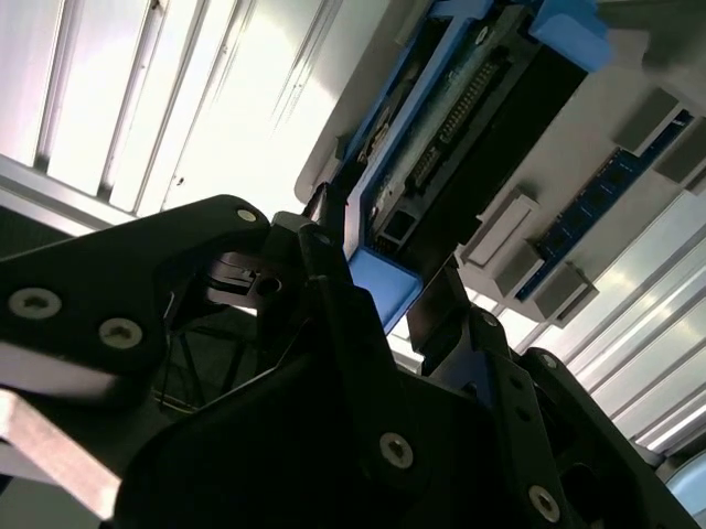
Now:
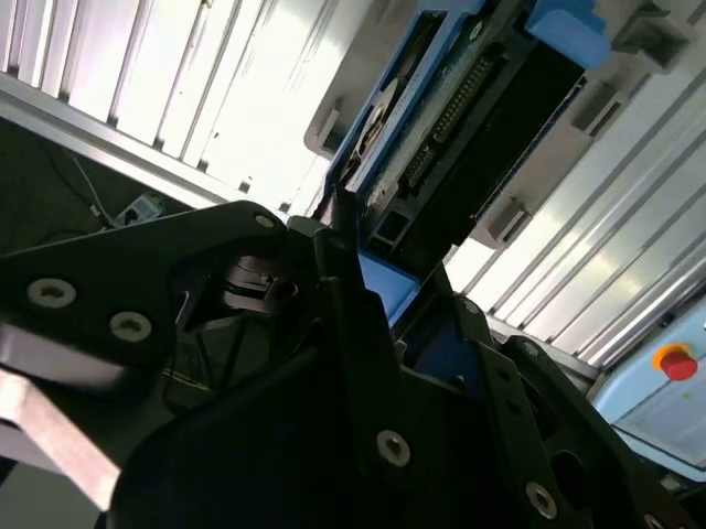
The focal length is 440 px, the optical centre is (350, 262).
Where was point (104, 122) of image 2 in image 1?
[29, 167]
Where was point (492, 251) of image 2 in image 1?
[538, 322]
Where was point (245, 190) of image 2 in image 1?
hidden
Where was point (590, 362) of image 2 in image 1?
[651, 446]
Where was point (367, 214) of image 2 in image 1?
moved
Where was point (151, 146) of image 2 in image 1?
[94, 196]
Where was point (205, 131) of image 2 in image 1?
[165, 176]
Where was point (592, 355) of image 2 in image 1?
[655, 439]
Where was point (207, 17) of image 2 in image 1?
[162, 27]
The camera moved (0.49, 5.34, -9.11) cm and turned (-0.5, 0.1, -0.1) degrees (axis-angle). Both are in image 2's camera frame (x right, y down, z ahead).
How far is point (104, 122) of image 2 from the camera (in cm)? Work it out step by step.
In image 1: (29, 167)
Lens distortion: small
Without the rotation = (29, 167) rotated by (0.5, -0.1, 0.1) degrees = (27, 162)
Disparity in x = 27 - 104 = -77 px
Pixels from centre = 27 - 350 = -323 px
Depth = (focal length * move right - pixels from centre * move ahead) / disparity = (440 * 0.49 - (-323) * (-9.11)) / (-77) = (215.6 - 2942.53) / (-77) = -2726.93 / (-77) = 35.4 cm
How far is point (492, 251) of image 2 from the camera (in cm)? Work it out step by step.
In image 1: (538, 322)
Lens distortion: small
Without the rotation = (538, 322) rotated by (0.5, -0.1, 0.1) degrees = (537, 318)
Disparity in y = 318 - 251 = 67 px
Pixels from centre = 318 - 262 = 56 px
Depth = (focal length * move down - pixels from centre * move ahead) / disparity = (440 * 5.34 - 56 * (-9.11)) / 67 = (2349.6 - (-510.16)) / 67 = 2859.76 / 67 = 42.7 cm
